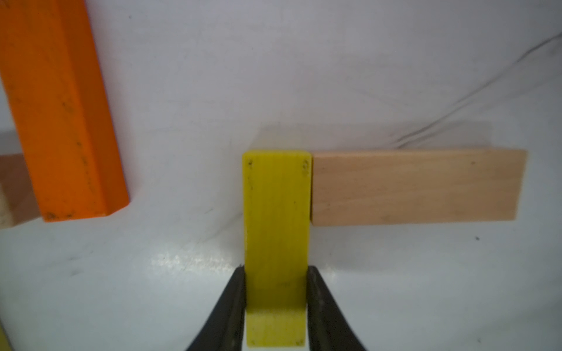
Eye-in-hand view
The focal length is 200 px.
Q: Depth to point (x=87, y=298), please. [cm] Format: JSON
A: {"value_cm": 10.2}
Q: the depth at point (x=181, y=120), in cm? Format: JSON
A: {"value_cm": 8.8}
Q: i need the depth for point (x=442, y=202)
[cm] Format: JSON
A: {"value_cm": 8.4}
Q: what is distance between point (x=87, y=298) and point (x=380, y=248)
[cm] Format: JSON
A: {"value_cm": 15.4}
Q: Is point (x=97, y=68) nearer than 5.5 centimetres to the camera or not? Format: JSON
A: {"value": false}
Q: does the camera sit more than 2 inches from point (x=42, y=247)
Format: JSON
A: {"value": true}
